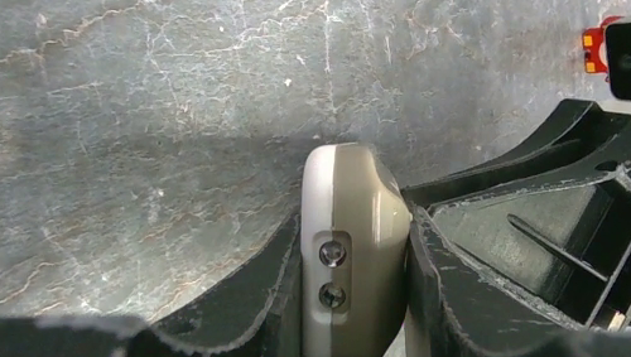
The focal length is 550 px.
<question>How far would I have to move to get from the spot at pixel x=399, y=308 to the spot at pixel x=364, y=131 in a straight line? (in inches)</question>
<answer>6 inches</answer>
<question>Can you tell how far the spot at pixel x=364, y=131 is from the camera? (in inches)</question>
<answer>9 inches</answer>
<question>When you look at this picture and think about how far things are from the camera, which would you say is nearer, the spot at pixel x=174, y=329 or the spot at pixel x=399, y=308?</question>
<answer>the spot at pixel x=174, y=329</answer>
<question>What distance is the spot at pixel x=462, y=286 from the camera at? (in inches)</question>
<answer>4 inches</answer>
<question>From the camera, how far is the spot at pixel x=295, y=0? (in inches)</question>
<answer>8 inches</answer>
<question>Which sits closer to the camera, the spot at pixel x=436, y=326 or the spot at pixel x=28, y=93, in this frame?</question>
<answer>the spot at pixel x=436, y=326</answer>
